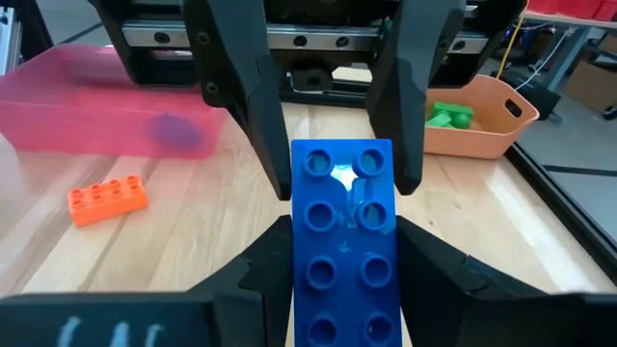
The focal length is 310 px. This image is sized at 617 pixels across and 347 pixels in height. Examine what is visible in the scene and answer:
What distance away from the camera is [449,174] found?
41.1cm

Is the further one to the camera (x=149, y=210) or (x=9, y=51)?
(x=9, y=51)

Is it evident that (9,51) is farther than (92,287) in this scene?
Yes

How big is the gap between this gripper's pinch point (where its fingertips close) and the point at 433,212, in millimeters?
277

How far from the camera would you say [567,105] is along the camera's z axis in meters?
2.786

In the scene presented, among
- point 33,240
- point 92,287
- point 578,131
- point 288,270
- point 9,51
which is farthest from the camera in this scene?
point 578,131

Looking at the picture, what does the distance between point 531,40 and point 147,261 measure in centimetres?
382.9

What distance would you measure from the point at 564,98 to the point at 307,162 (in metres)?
3.742

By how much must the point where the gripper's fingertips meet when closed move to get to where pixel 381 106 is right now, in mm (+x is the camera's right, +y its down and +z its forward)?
(20, -48, 26)

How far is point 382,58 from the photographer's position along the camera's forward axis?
0.449ft

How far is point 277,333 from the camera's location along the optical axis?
72mm

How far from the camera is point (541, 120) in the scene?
2.490m

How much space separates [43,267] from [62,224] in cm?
4.7

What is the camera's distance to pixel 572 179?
190.1 centimetres

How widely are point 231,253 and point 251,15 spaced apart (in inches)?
8.68

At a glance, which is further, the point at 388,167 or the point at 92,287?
the point at 92,287

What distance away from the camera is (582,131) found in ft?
7.933

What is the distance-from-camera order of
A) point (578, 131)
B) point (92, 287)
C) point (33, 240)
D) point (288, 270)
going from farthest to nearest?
point (578, 131) → point (33, 240) → point (92, 287) → point (288, 270)

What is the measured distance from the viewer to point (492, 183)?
40.6 centimetres

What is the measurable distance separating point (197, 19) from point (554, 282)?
36.8cm

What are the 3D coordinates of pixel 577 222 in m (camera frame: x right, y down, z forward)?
(0.301, 0.053, 0.347)

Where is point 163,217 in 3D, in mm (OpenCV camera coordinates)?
(-146, 42, 308)

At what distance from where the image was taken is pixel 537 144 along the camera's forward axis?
218.9 centimetres

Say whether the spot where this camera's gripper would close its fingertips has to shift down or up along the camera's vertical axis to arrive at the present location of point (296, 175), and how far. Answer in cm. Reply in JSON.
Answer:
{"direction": "up", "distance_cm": 1.8}

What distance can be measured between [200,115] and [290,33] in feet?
0.781

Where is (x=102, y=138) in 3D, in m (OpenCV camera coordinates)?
(-0.238, -0.042, 0.354)

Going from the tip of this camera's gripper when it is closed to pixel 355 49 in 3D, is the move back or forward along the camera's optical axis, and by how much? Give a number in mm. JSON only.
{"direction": "forward", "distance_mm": 42}
